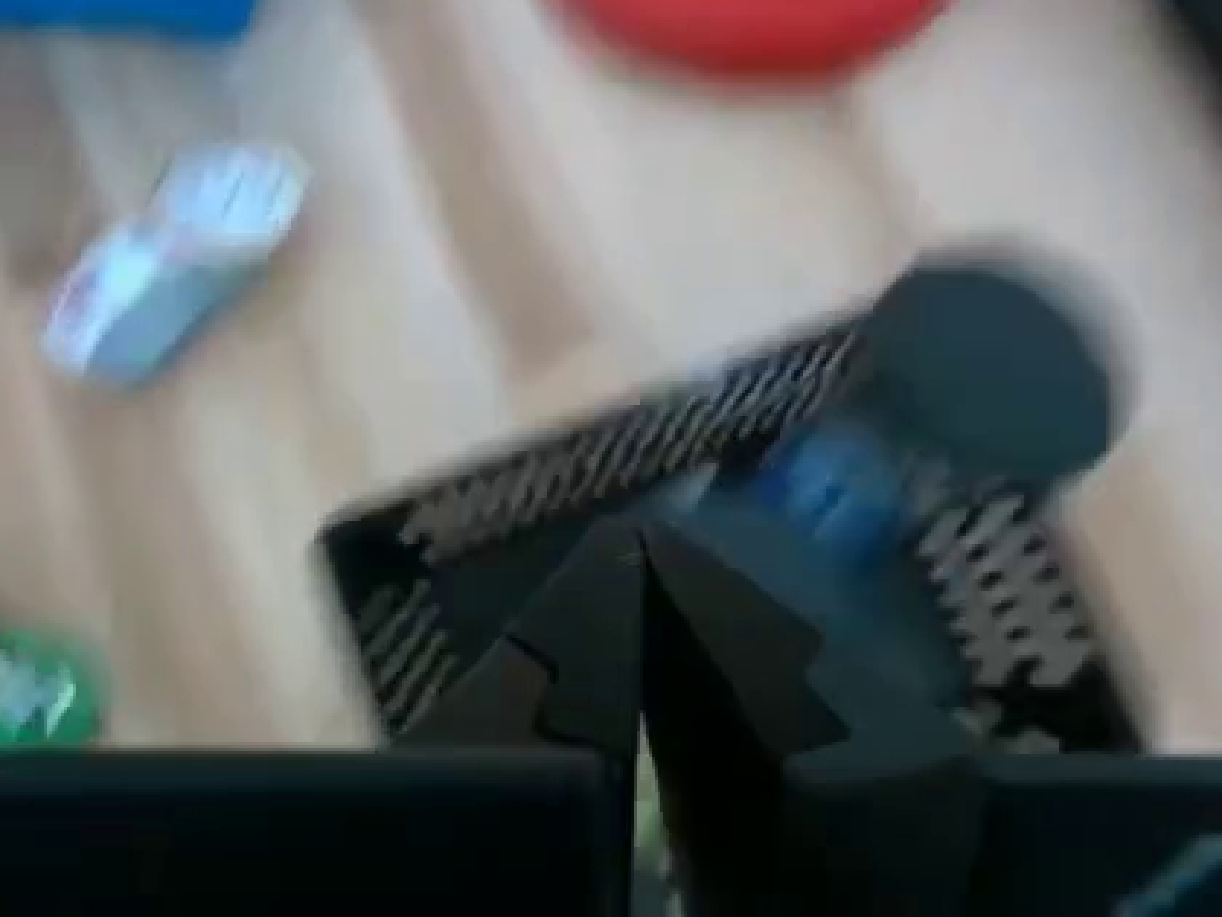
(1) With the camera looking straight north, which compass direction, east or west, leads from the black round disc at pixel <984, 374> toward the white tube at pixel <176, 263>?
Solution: west
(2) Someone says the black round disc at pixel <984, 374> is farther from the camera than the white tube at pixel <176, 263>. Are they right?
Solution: no
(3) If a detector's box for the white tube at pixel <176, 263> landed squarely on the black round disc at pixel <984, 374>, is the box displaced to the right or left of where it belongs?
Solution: right
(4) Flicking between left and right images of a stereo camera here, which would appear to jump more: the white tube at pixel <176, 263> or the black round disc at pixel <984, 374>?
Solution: the black round disc
